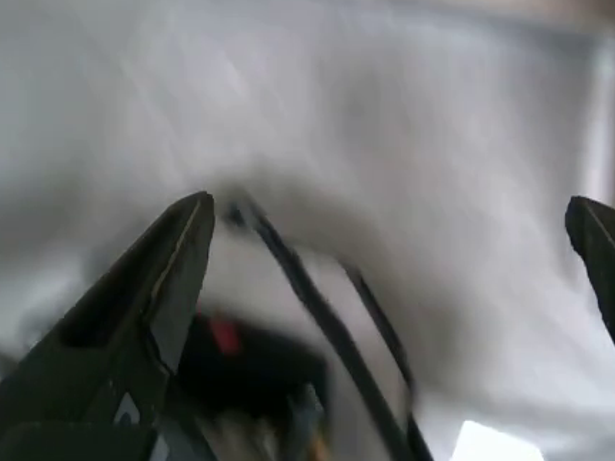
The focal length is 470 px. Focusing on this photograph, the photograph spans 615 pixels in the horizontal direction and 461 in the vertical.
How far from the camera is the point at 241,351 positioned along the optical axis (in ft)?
1.694

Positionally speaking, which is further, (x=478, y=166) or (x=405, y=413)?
(x=478, y=166)

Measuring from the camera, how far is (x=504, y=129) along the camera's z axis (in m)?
0.720

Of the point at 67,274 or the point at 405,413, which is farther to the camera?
the point at 67,274

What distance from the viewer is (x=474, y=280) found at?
702 millimetres

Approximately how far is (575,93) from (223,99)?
23.88 inches

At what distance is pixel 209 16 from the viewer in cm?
89.5

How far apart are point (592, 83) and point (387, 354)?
546 mm

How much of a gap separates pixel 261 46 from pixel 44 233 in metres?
0.512

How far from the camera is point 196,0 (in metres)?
0.905

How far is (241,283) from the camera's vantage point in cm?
53.9

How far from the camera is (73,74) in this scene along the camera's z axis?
0.806 meters

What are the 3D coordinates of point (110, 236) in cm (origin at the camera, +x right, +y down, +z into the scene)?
(-35.6, 1.0, 89.7)

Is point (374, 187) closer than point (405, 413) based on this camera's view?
No

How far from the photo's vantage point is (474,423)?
2.214ft

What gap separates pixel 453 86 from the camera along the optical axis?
753 millimetres

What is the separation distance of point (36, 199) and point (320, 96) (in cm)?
51.5

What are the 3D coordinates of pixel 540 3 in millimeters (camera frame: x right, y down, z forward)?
(314, -307, 591)

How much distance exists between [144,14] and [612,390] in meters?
0.991

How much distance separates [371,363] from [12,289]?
2.282 ft

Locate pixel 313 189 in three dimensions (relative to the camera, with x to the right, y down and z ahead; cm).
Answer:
(1.2, -7.1, 80.3)
